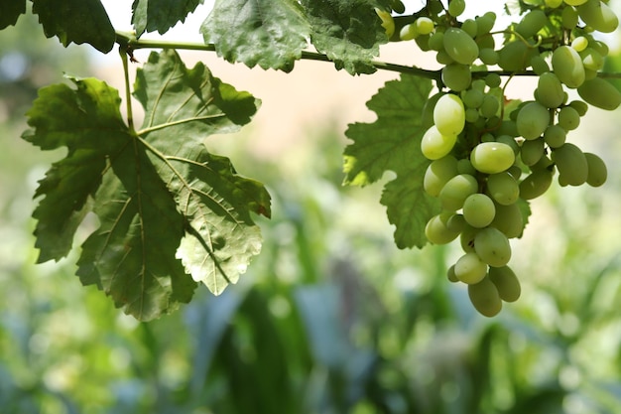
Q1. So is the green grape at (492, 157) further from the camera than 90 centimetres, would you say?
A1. Nope.

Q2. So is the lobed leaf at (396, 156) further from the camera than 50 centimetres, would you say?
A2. Yep.

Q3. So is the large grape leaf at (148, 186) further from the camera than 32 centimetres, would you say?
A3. Yep.

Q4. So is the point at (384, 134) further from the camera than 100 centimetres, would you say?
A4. Nope.

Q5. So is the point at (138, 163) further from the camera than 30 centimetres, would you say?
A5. Yep.

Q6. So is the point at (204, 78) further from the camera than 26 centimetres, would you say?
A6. Yep.

